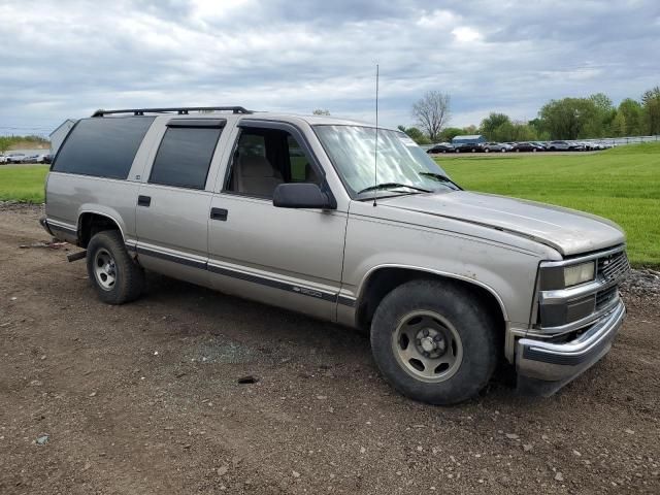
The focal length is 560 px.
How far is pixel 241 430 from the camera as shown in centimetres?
343

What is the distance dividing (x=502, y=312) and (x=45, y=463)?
109 inches

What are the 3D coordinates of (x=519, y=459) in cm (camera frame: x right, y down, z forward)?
(107, 120, 314)

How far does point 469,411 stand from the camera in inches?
144

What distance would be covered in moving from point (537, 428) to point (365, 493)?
1.28 m

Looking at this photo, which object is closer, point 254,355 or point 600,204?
point 254,355

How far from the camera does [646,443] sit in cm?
327

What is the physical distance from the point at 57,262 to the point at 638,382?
24.1ft

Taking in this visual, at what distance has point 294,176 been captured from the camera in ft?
16.0

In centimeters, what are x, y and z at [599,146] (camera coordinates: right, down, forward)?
(2980, -1111, 6141)

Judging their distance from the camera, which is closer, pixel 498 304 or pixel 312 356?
pixel 498 304

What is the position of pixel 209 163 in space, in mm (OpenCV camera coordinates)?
(-1041, -728, 4812)

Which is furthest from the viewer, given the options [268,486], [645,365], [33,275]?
[33,275]

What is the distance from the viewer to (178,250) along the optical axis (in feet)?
16.4

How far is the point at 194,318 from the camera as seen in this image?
549cm

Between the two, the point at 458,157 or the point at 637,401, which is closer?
the point at 637,401

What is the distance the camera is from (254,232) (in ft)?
14.3

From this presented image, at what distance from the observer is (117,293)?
19.0 feet

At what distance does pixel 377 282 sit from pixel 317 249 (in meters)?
0.50

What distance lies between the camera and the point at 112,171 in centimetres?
565

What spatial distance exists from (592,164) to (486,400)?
1213 inches

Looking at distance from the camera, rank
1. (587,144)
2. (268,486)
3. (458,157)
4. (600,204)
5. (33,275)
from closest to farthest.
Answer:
(268,486) → (33,275) → (600,204) → (458,157) → (587,144)

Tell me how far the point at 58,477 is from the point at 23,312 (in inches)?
130
